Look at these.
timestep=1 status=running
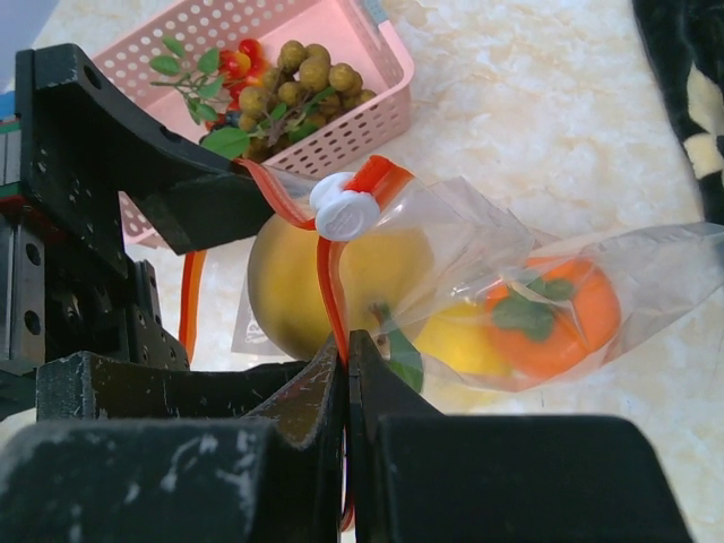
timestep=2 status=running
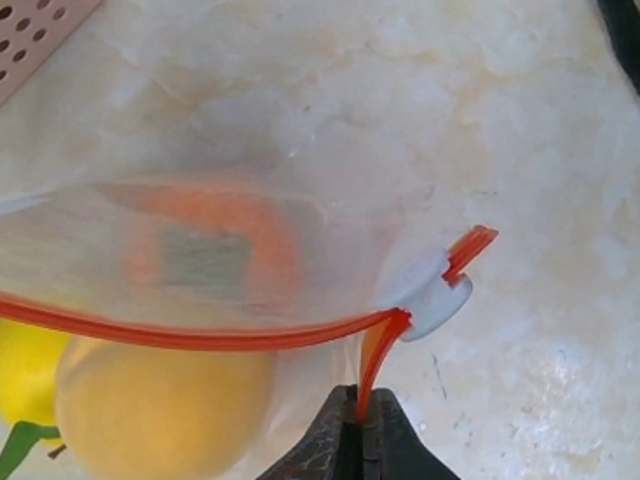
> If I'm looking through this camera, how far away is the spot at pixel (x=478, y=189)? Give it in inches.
Approx. 14.1 inches.
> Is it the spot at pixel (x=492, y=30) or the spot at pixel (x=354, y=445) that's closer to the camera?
The spot at pixel (x=354, y=445).
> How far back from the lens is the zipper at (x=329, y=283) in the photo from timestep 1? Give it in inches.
Approx. 5.0 inches.
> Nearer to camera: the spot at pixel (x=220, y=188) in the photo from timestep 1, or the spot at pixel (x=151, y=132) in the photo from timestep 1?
The spot at pixel (x=151, y=132) in the photo from timestep 1.
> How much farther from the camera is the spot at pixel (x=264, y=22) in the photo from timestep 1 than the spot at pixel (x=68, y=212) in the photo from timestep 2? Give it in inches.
3.7 inches.
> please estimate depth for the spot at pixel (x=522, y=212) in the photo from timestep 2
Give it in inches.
Approx. 14.0 inches.
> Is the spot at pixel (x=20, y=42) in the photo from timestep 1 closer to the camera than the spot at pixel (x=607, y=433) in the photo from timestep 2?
No.
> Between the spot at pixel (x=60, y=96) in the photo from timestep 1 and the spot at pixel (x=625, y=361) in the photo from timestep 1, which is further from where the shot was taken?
The spot at pixel (x=625, y=361) in the photo from timestep 1.
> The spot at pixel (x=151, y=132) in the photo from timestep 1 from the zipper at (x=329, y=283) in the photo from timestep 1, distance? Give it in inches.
Approx. 3.5 inches.
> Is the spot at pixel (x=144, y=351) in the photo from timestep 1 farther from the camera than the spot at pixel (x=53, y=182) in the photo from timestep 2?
No.
